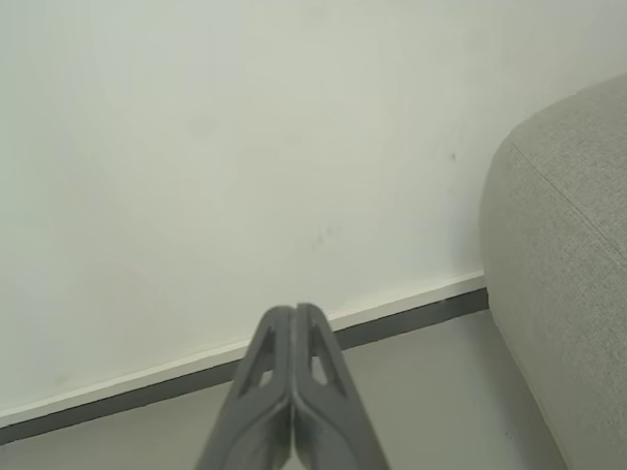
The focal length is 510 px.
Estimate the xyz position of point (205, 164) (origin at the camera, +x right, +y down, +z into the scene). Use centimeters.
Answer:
(-13.2, -8.5, 63.4)

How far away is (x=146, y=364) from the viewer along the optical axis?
775 mm

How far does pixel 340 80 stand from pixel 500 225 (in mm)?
247

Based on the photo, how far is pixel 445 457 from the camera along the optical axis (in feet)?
1.854

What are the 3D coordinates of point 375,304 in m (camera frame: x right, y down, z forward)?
(0.093, 0.102, 0.738)

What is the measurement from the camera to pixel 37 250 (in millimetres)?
678

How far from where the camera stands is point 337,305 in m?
0.732

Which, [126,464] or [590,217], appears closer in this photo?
[590,217]

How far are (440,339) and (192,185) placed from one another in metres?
0.411

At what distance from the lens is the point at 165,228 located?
0.671 metres

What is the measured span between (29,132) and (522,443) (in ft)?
2.221

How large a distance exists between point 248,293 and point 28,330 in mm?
338

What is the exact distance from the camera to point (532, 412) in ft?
1.880

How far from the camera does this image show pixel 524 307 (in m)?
0.427

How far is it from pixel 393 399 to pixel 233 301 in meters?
0.267

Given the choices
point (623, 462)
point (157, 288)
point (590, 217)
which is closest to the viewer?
point (623, 462)

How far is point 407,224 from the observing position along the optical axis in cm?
68.1

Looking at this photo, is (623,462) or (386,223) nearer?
(623,462)

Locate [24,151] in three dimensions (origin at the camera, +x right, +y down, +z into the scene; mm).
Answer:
(-346, -99, 618)

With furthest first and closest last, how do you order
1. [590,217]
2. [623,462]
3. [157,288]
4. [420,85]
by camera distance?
[157,288], [420,85], [590,217], [623,462]

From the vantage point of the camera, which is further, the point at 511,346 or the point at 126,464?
the point at 126,464

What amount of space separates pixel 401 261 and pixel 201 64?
1.161 feet

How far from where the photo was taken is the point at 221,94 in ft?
1.961
